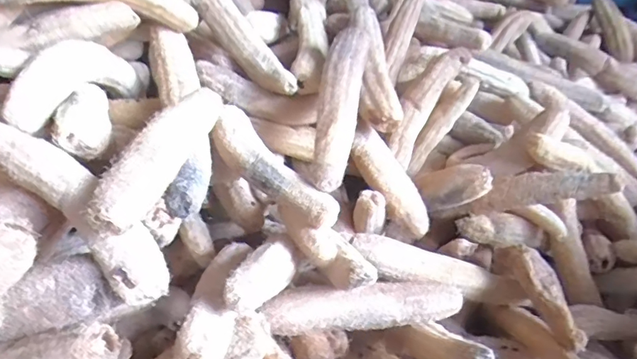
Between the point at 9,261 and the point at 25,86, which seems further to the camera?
the point at 25,86

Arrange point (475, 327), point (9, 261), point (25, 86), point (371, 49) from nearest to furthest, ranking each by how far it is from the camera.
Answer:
1. point (9, 261)
2. point (25, 86)
3. point (475, 327)
4. point (371, 49)

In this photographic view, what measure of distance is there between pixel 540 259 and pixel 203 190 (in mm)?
622

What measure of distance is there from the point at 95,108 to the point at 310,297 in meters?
0.43

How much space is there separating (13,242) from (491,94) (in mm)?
1147

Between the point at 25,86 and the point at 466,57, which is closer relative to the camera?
the point at 25,86

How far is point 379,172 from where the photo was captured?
3.211 ft

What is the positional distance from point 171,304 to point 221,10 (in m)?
0.58

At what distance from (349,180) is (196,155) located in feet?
1.59

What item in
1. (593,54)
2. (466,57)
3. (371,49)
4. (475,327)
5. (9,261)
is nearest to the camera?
(9,261)

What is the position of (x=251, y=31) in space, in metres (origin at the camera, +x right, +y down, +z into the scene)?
(-0.141, -0.311, 0.998)

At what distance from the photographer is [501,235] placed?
1.02 metres

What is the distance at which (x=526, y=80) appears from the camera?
1328 millimetres

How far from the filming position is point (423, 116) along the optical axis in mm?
1064

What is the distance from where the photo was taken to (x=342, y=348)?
2.735ft

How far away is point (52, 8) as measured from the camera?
791mm

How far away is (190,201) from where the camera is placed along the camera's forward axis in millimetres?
598

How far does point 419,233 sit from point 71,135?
673 mm

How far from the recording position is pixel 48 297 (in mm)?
593

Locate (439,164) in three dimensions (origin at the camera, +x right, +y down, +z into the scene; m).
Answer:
(0.305, -0.038, 1.197)

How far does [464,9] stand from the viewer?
6.453ft

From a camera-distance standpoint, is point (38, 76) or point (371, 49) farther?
point (371, 49)

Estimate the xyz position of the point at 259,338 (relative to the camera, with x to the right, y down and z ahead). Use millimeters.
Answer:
(-84, 228, 684)
